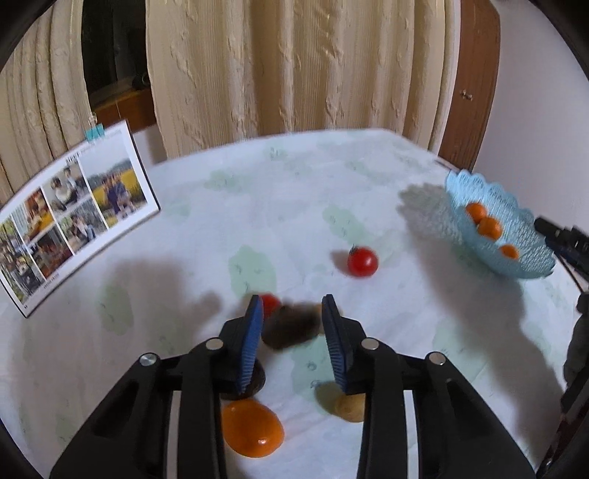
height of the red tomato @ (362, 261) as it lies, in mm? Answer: Its top is 22mm up.
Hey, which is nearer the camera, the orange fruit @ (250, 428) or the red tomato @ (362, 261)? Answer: That's the orange fruit.
